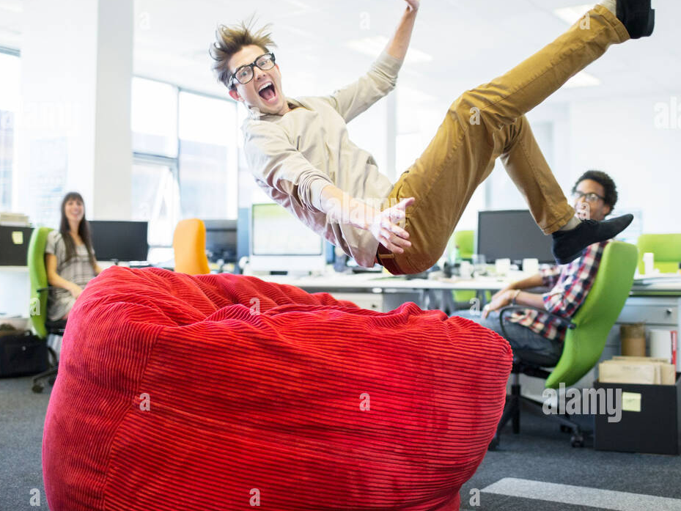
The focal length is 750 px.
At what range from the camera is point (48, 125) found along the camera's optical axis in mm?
6939

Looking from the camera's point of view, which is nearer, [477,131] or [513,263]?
[477,131]

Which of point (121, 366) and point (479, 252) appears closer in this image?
point (121, 366)

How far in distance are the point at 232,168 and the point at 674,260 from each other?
22.9ft

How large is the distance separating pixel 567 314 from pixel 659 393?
534 mm

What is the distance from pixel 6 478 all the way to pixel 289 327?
1870mm

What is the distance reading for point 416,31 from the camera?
26.7 ft

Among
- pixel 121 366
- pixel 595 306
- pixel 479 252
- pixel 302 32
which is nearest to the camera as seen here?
pixel 121 366

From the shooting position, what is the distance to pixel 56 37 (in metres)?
6.86

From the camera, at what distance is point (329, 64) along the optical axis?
927 centimetres

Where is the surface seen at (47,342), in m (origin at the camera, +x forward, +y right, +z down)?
(5.96, -2.28, 0.68)

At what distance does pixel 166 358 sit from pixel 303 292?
122 centimetres

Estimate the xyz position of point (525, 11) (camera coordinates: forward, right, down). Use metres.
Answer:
(7.36, 1.82, -2.41)

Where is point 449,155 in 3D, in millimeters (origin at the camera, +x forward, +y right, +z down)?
(2171, 316, -290)

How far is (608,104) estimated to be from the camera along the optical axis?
11010 mm

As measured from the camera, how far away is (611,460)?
3.32 meters

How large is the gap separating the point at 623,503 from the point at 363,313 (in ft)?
4.03

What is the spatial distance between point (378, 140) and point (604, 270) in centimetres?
710

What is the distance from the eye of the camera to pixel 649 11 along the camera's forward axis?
2.11 metres

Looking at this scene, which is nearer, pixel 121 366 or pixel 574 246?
pixel 121 366

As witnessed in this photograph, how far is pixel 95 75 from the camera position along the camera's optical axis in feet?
21.4

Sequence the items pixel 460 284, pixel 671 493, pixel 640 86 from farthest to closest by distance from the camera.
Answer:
pixel 640 86
pixel 460 284
pixel 671 493

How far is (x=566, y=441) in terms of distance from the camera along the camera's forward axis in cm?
371
